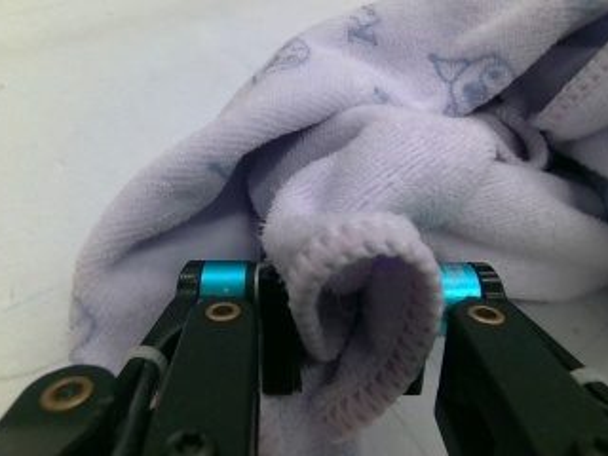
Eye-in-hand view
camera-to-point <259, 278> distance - 83 millimetres.
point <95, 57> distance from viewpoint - 200 millimetres.
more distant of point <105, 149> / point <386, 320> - Point <105, 149>.
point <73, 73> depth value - 191 millimetres.
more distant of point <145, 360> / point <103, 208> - Point <103, 208>.
